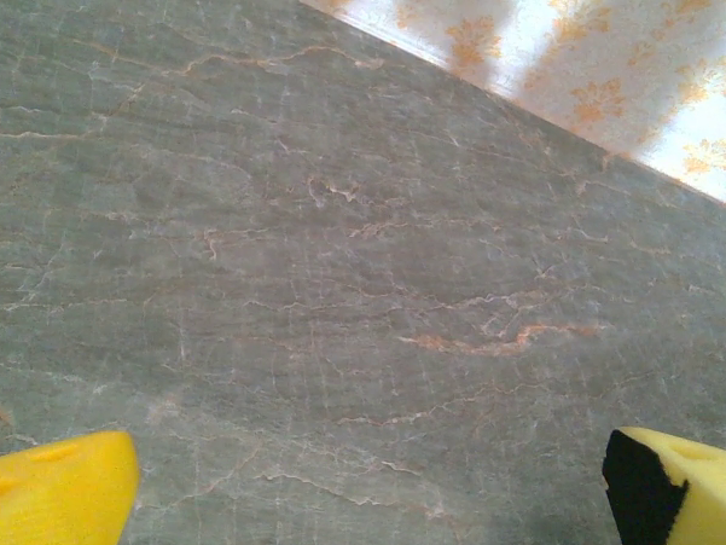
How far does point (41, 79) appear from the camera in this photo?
1.042ft

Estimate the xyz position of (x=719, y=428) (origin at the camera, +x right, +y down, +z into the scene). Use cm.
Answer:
(27.5, 12.0, 36.2)

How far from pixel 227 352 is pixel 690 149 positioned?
20.64 inches

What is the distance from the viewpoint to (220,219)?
1.013ft

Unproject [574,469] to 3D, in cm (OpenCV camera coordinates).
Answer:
(13.6, 12.6, 30.1)

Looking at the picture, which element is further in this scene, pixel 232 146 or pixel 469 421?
pixel 232 146

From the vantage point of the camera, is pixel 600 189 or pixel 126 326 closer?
pixel 126 326

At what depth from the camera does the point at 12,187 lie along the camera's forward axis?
0.273m

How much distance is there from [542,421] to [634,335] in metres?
0.133

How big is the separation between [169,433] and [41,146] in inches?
7.74

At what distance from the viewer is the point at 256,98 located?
14.84 inches

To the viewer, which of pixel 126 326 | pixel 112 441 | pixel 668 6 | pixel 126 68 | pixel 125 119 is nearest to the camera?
pixel 112 441

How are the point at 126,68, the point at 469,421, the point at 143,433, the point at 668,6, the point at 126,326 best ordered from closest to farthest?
the point at 143,433 → the point at 126,326 → the point at 469,421 → the point at 126,68 → the point at 668,6

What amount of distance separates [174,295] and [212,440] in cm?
8.5

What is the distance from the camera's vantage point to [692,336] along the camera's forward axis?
0.407 meters

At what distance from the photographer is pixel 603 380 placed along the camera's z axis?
1.143 feet

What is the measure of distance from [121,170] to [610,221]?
0.419 m

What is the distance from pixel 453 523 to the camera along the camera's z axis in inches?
10.17

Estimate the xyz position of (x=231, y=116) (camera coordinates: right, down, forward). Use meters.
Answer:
(-0.099, -0.117, 0.358)

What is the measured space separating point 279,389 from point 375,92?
289 mm

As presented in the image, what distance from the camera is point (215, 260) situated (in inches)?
11.52

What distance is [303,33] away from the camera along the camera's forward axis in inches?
17.38

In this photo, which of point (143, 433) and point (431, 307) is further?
point (431, 307)
